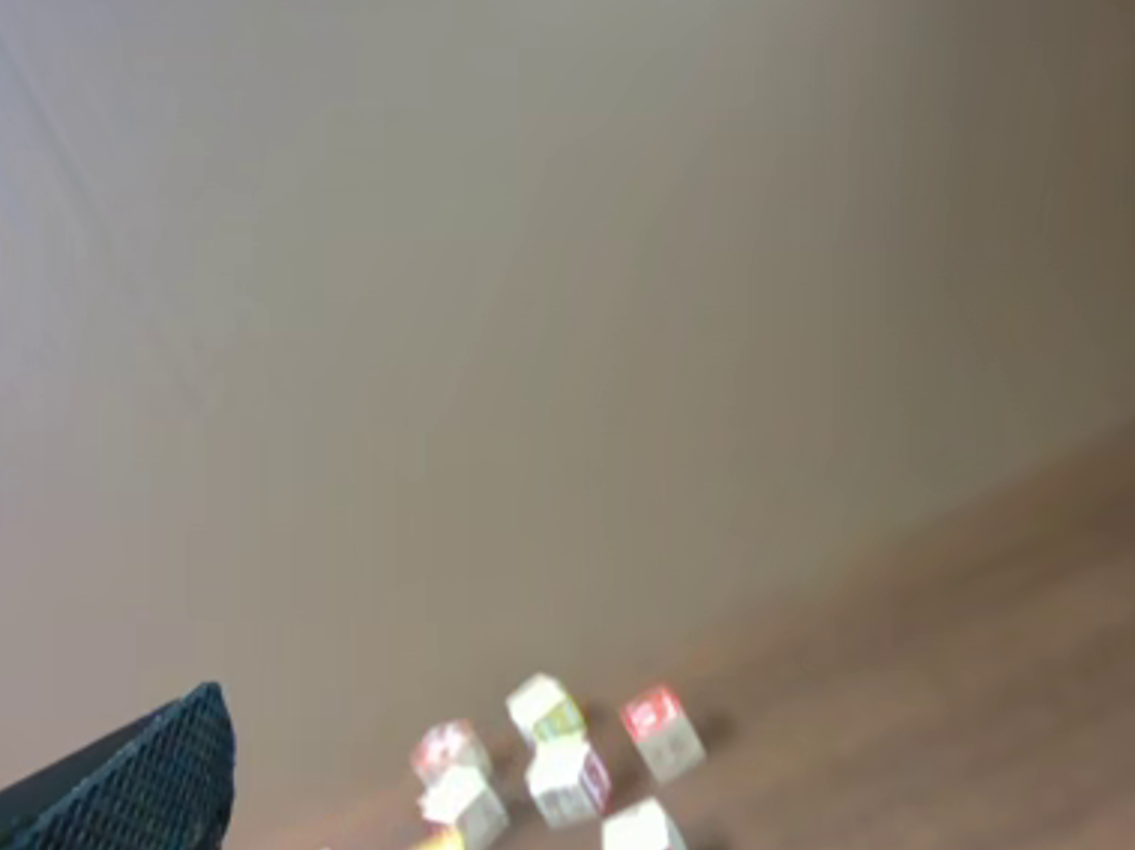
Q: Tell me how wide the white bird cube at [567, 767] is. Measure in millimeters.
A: 40 millimeters or so.
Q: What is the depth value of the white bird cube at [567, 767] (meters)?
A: Depth: 0.510 meters.
